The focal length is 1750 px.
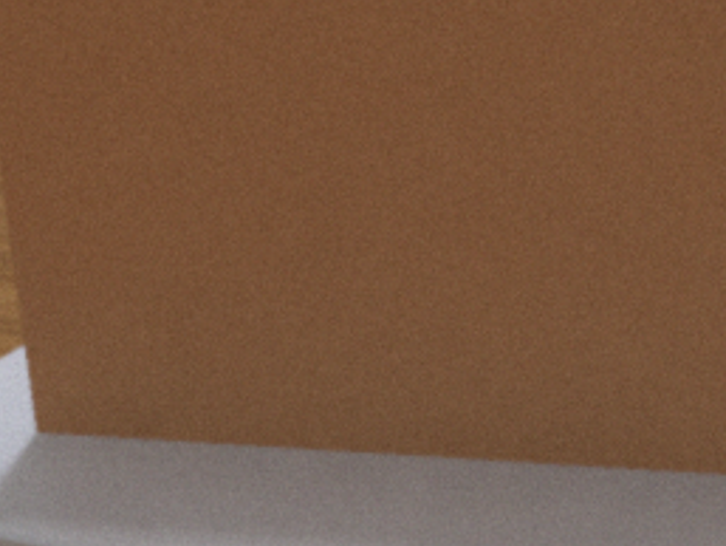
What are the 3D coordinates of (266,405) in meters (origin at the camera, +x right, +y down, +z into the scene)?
(-0.037, 0.052, 0.694)

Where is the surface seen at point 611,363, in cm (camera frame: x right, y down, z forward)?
(9.2, 3.4, 64.7)

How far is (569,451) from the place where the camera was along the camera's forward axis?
0.664m

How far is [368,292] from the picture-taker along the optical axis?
2.180ft

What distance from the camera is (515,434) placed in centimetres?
66.8

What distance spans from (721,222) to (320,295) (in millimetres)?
156

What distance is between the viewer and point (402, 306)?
663 millimetres

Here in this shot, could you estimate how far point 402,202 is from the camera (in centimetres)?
64.8

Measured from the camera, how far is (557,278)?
2.104 ft

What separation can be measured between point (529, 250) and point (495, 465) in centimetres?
8.8

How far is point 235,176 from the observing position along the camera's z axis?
0.663m

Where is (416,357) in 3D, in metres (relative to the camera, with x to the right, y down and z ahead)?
(0.021, 0.032, 0.668)

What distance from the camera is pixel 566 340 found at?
2.129ft

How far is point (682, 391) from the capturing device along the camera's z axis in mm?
643
